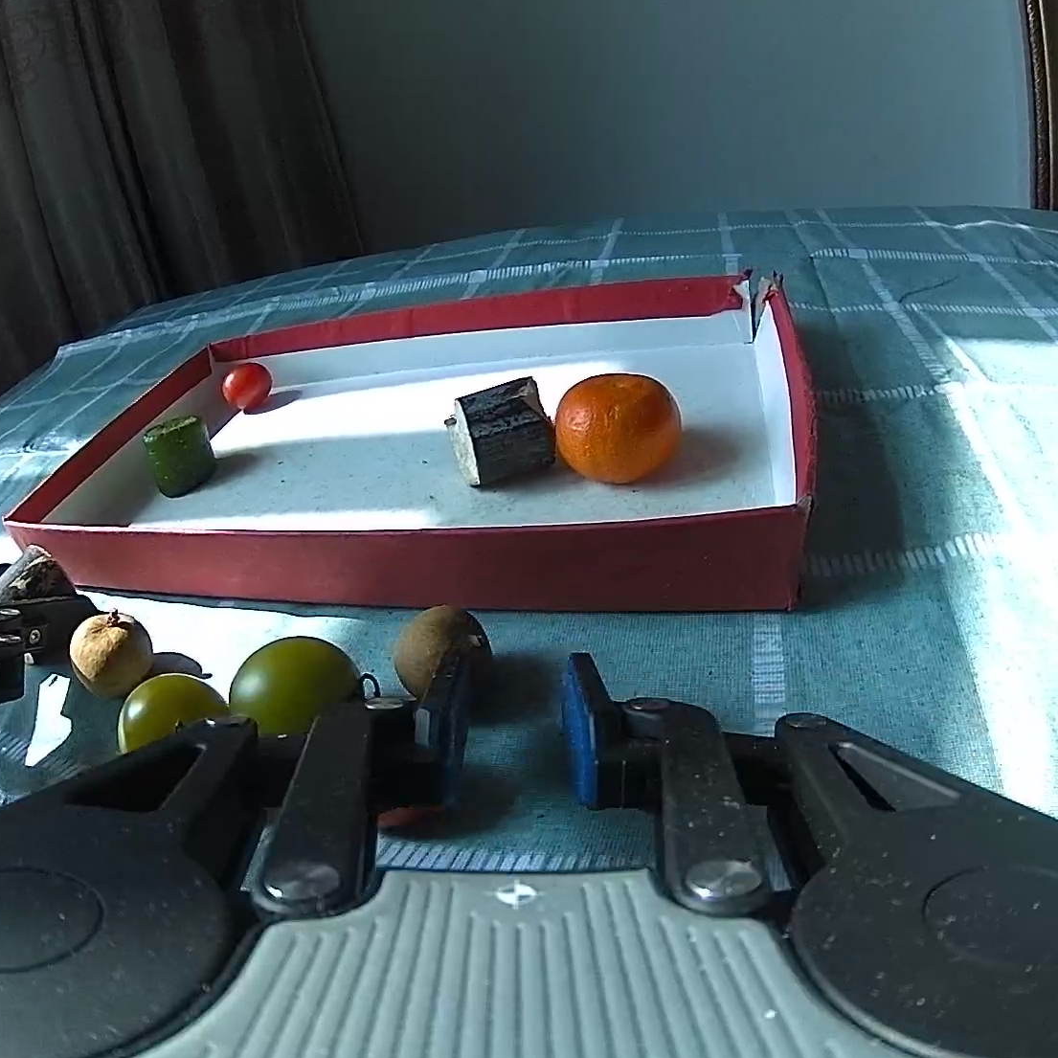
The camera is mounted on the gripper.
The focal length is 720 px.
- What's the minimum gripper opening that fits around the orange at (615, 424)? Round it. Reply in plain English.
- A gripper closing on the orange at (615, 424) needs an opening of about 4 cm.
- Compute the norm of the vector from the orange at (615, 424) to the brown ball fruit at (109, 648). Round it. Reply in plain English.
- distance from the orange at (615, 424) to the brown ball fruit at (109, 648) is roughly 18 cm
